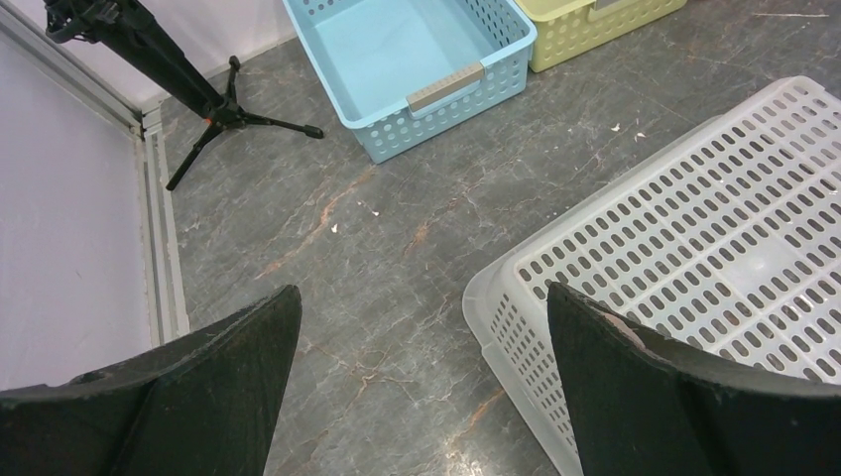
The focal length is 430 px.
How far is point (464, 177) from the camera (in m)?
0.457
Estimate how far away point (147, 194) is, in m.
0.562
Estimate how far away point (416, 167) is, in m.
0.474
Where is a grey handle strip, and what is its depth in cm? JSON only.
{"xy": [468, 74], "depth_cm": 40.6}
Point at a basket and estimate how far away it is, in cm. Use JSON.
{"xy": [419, 59], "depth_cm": 53.3}
